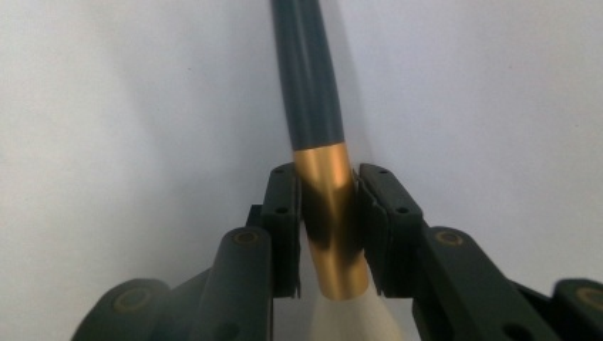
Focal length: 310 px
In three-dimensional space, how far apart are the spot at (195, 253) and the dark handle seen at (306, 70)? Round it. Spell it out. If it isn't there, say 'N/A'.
Eight centimetres
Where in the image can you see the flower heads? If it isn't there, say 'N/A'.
N/A
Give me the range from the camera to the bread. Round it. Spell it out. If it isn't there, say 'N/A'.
N/A
